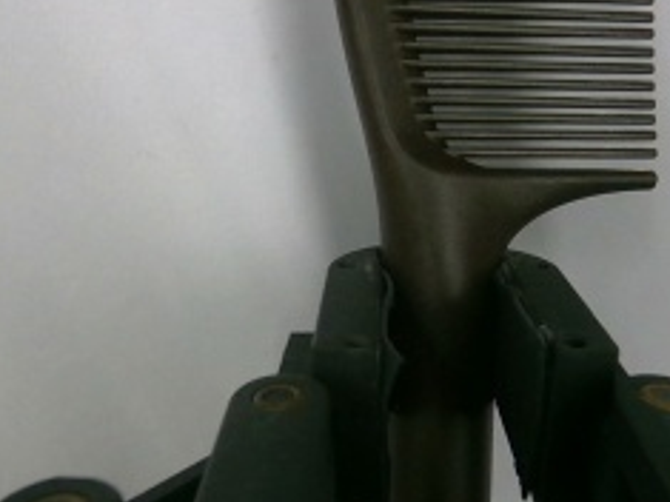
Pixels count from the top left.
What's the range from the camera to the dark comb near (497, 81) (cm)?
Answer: 7.9 centimeters
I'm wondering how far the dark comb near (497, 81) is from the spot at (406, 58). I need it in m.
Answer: 0.012 meters
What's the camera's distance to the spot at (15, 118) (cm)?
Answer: 11.5 centimeters
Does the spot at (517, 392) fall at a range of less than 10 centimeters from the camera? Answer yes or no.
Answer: Yes
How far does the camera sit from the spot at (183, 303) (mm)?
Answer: 123 millimeters
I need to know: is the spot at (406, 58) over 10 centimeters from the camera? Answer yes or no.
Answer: No
